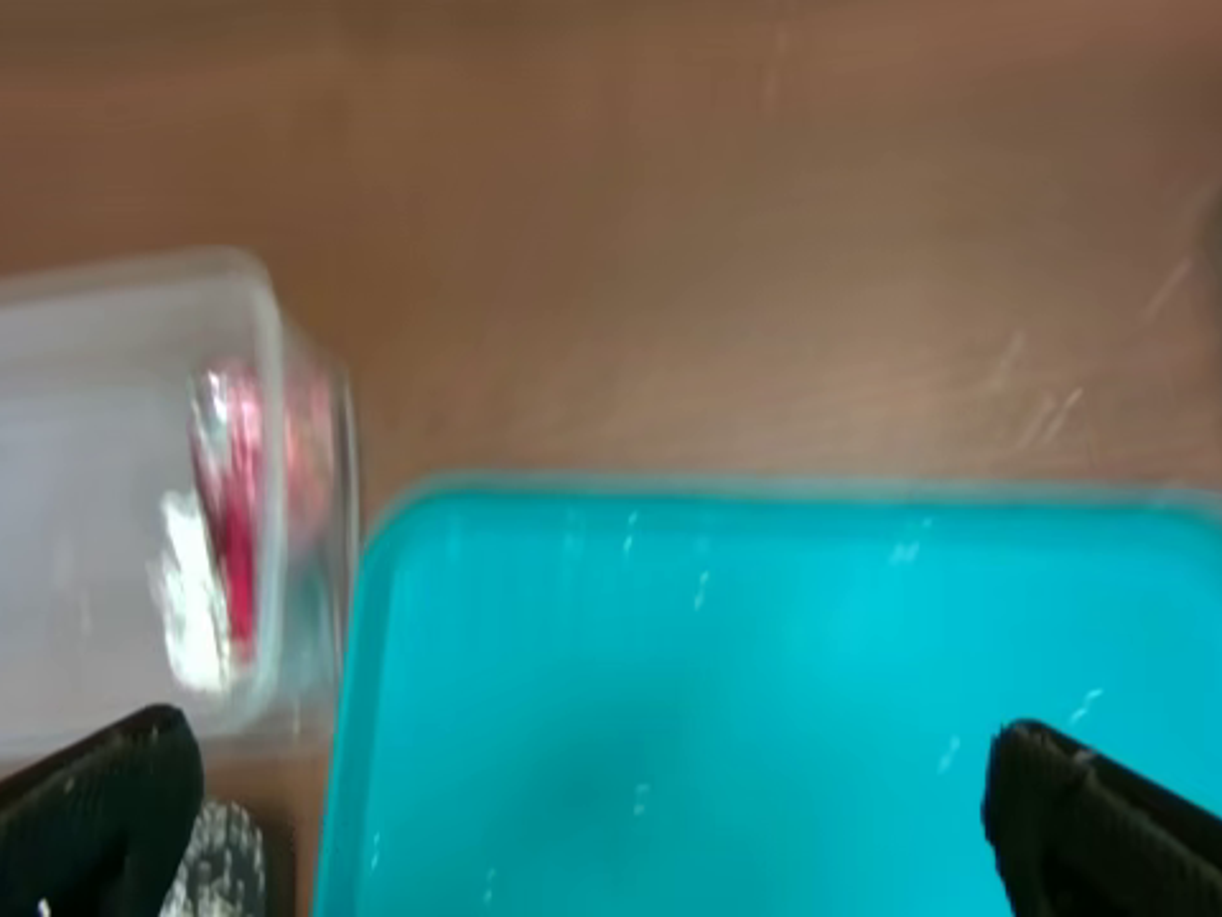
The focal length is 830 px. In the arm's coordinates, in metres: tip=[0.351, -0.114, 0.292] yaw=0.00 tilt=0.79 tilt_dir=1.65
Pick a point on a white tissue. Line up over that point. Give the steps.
White tissue: pixel (189, 546)
Spot straight below the gripper: (648, 747)
Error right in the picture ≈ -0.202 m
Error up in the picture ≈ 0.083 m
Picture right, in the arm's axes = (cos(yaw), sin(yaw)) = (cos(0.00), sin(0.00)) = (1.000, 0.000)
Picture up, in the arm's axes = (-sin(yaw), cos(yaw)) = (0.000, 1.000)
Move = error right × picture right + error up × picture up = -0.202 × (1.000, 0.000) + 0.083 × (0.000, 1.000) = (-0.202, 0.083) m
Goal = tip + move = (0.351, -0.114) + (-0.202, 0.083) = (0.149, -0.031) m
Distance to move = √((-0.202)² + 0.083²) = 0.218 m
Lined up to begin with (within 0.02 m)? 0.218 ≥ 0.02, so no
